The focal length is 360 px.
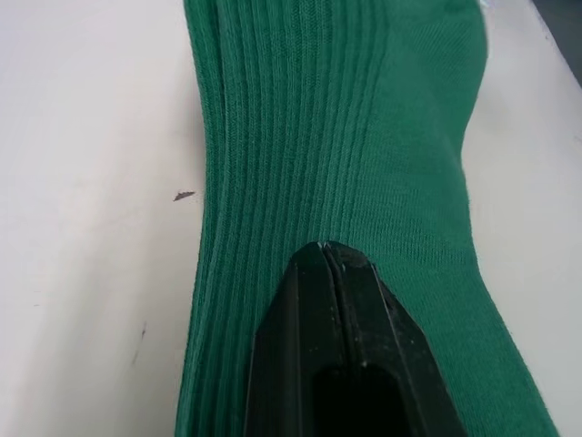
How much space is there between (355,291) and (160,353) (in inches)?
2.32

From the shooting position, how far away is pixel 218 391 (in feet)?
0.246

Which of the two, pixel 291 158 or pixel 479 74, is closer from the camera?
pixel 291 158

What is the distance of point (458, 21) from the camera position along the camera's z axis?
0.136 meters

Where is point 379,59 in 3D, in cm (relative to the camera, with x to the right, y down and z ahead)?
(2.8, -5.0, 11.2)

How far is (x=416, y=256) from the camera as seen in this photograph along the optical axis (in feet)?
0.334

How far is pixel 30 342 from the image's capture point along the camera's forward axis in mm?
97

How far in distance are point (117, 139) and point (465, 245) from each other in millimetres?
125

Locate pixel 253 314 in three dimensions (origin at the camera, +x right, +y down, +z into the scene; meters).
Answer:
(-0.009, 0.022, 0.082)

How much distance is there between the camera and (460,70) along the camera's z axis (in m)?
0.133

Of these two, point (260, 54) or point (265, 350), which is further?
point (260, 54)

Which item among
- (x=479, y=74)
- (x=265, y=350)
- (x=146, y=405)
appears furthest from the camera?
(x=479, y=74)

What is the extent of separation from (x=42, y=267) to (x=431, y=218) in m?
0.118

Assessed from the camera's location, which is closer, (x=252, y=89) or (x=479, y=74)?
(x=252, y=89)

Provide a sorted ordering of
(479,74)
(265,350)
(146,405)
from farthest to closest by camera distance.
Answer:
(479,74)
(146,405)
(265,350)

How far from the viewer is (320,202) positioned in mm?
99

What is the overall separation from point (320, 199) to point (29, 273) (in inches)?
3.52

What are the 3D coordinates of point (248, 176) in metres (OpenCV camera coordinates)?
(-0.011, -0.011, 0.094)

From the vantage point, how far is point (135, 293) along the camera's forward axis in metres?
0.104

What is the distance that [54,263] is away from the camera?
4.26 inches

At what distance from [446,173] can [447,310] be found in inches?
1.72

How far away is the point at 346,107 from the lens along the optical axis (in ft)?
0.345

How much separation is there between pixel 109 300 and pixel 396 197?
0.089 metres
